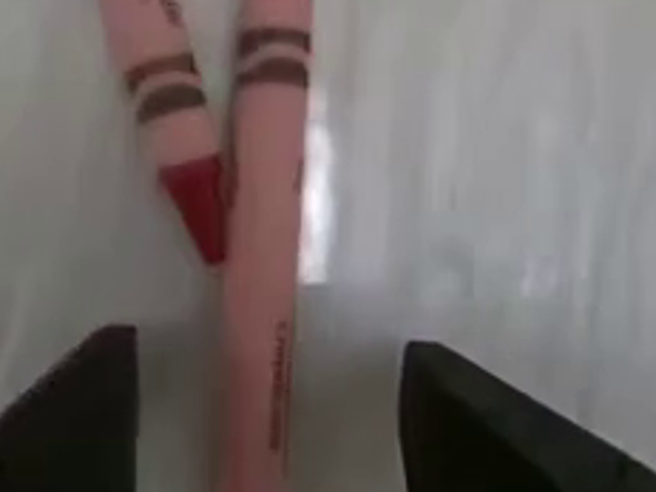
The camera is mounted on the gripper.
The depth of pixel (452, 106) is 4.6 inches.
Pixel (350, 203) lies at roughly 4.5 inches from the camera.
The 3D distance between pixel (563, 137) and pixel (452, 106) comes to 0.6 inches.
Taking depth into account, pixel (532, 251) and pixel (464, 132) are 0.7 inches apart.
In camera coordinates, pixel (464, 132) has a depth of 4.6 inches.
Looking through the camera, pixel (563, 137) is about 4.7 inches away.
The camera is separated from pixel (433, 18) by 4.6 inches.
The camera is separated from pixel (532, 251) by 4.7 inches.
